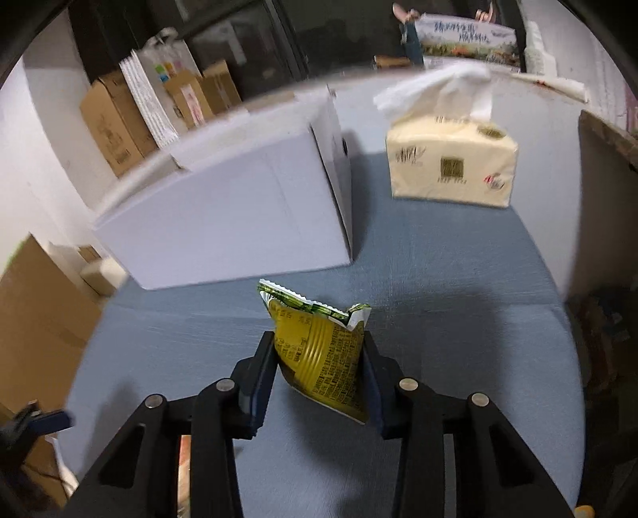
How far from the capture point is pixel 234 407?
7.1 centimetres

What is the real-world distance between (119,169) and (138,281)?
775 millimetres

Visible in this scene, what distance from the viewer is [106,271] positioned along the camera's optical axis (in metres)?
0.717

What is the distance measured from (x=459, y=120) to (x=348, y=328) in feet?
0.763

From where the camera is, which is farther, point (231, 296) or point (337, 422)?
point (231, 296)

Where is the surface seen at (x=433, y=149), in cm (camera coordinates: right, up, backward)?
(11.1, 11.8, -18.9)

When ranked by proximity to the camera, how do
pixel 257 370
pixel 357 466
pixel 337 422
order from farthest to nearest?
pixel 337 422 → pixel 357 466 → pixel 257 370

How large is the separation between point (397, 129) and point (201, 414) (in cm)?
26.2

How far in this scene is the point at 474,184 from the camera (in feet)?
0.633

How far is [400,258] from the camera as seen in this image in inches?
7.80

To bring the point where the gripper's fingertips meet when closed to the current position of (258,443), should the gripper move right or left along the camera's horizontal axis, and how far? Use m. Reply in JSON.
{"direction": "left", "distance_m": 0.038}

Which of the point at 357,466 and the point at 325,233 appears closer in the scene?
the point at 357,466

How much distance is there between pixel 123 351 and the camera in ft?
0.721

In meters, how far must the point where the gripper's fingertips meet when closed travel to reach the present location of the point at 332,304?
0.062

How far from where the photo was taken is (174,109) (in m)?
0.587

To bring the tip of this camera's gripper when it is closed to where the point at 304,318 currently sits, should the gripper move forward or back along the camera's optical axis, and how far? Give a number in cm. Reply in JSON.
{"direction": "back", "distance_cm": 3.0}

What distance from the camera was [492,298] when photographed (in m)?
0.146

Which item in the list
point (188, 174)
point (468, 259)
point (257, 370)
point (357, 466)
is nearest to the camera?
point (257, 370)

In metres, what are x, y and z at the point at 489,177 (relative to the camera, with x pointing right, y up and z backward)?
(0.169, 0.095, -0.179)

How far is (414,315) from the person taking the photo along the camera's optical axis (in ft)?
0.525

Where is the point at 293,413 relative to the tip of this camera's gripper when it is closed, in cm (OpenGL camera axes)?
(-1.5, -5.2, -1.0)

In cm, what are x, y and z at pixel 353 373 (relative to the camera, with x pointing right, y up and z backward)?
(1.6, -4.1, -9.6)

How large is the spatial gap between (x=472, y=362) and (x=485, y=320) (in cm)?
3.3

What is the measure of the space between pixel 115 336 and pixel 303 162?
322 mm

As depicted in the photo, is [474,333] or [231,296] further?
[231,296]

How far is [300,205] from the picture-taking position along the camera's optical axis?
0.166m

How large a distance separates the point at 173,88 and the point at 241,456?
942 millimetres
